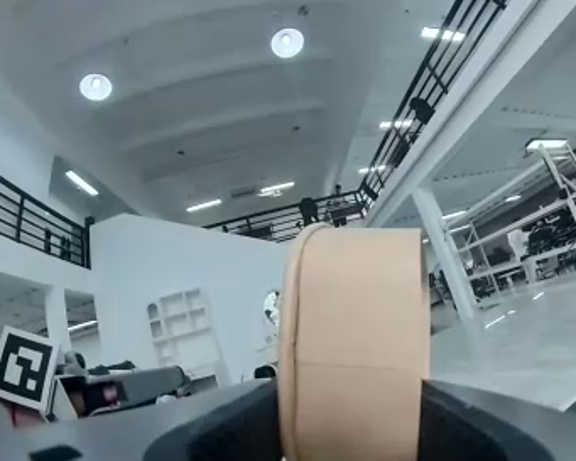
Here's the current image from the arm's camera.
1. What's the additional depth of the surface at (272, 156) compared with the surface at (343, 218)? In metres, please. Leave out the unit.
1.43
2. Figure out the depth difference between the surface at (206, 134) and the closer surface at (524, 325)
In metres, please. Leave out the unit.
5.81
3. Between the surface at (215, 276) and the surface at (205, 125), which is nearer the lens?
surface at (215, 276)
